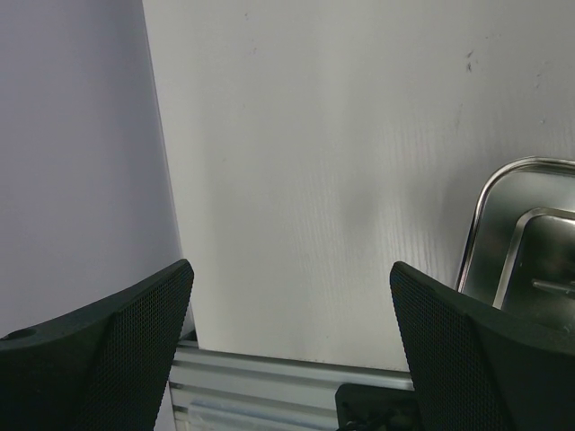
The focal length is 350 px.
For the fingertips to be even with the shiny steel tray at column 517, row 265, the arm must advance 0.055m.
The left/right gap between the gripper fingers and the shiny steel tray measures 0.161m right.
